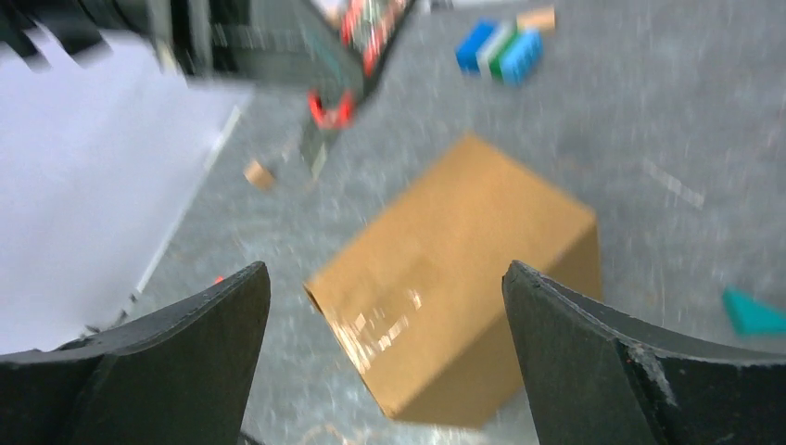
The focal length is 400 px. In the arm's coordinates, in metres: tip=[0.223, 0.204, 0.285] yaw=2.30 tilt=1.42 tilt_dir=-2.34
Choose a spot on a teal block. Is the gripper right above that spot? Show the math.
Teal block: at (757, 319)
Spot straight below the gripper: (460, 328)
Error right in the picture ≈ 0.181 m
Error up in the picture ≈ 0.026 m
Picture right, in the arm's axes = (cos(yaw), sin(yaw)) = (cos(2.30), sin(2.30)) = (-0.666, 0.746)
Picture up, in the arm's axes = (-sin(yaw), cos(yaw)) = (-0.746, -0.666)
Move = error right · picture right + error up · picture up = 0.181 · (-0.666, 0.746) + 0.026 · (-0.746, -0.666) = (-0.140, 0.118) m
New position = tip + move = (0.223, 0.204) + (-0.140, 0.118) = (0.083, 0.322) m
Length of the move = √((-0.140)² + 0.118²) = 0.183 m
Lined up (within 0.02 m)? 0.183 ≥ 0.02, so no
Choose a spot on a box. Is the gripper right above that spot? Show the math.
Box: at (405, 294)
Spot straight below the gripper: (460, 328)
Error right in the picture ≈ -0.033 m
Error up in the picture ≈ 0.024 m
Picture right, in the arm's axes = (cos(yaw), sin(yaw)) = (cos(2.30), sin(2.30)) = (-0.666, 0.746)
Picture up, in the arm's axes = (-sin(yaw), cos(yaw)) = (-0.746, -0.666)
Move = error right · picture right + error up · picture up = -0.033 · (-0.666, 0.746) + 0.024 · (-0.746, -0.666) = (0.004, -0.041) m
New position = tip + move = (0.223, 0.204) + (0.004, -0.041) = (0.227, 0.163) m
Length of the move = √(0.004² + (-0.041)²) = 0.041 m
Lined up (within 0.02 m)? 0.041 ≥ 0.02, so no
